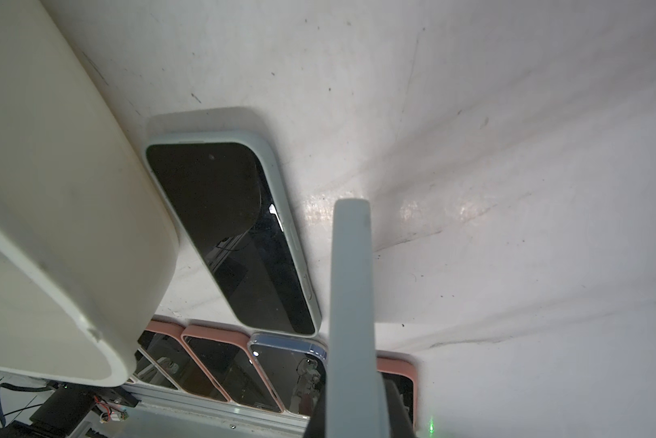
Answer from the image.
How long is the phone at (216, 174) in actual size?
[1] 0.147 m
[2] 0.075 m
-> [1] 0.147 m
From this vantage point, how far off is the phone at (216, 174)?
[1] 0.139 m
[2] 0.076 m
[3] 0.253 m
-> [1] 0.139 m
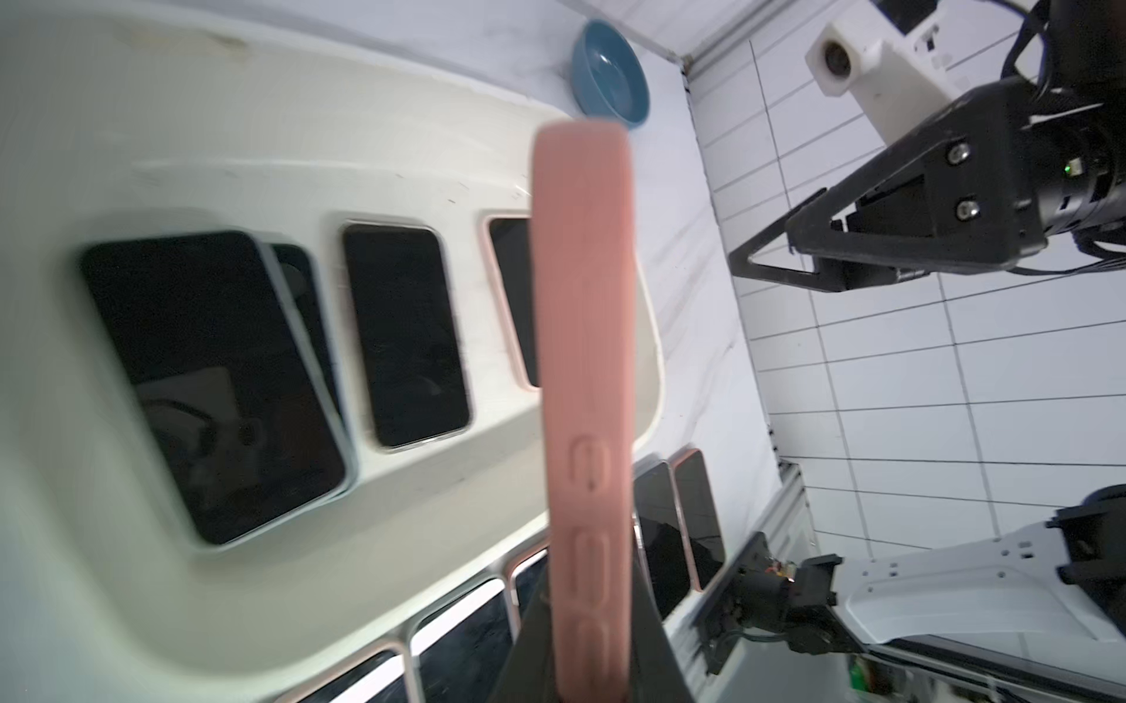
From this vantage point, how far off is the phone at (393, 257)?
[1] 0.279 m
[2] 0.572 m
-> [1] 0.279 m
